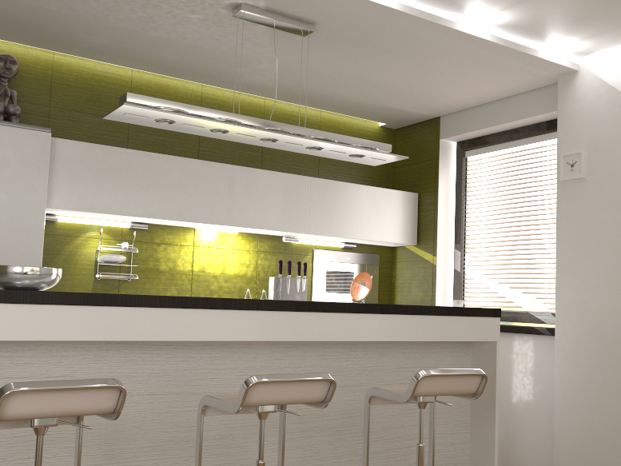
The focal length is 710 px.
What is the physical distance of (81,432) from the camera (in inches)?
104

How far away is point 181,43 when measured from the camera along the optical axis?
4356 millimetres

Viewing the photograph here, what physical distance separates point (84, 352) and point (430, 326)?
72.0 inches

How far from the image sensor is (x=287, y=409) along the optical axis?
3621mm

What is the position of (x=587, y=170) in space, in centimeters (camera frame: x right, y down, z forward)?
(173, -39, 437)

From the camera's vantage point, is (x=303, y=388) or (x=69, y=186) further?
(x=69, y=186)

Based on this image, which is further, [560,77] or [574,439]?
[560,77]

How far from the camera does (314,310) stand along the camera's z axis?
11.5ft

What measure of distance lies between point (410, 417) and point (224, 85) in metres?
2.69

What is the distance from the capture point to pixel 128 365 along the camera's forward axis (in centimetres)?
320

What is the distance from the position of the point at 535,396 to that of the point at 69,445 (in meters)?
3.04

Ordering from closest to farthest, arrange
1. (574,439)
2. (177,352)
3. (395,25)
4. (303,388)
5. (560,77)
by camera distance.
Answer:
(303,388) → (177,352) → (395,25) → (574,439) → (560,77)

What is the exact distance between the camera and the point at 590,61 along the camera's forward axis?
4.43 m

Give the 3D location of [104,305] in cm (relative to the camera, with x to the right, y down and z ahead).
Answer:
(-85, 30, 295)

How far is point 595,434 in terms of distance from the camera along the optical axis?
4160 mm

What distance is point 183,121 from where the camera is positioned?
11.5ft

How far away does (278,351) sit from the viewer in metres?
3.61

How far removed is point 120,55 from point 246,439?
103 inches

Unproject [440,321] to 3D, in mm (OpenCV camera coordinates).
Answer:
(730, 497, 3945)

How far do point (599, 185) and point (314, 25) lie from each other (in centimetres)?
197

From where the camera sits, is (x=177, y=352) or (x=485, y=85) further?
(x=485, y=85)

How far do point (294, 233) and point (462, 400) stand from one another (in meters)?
1.77

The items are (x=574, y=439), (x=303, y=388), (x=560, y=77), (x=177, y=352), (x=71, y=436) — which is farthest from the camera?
(x=560, y=77)
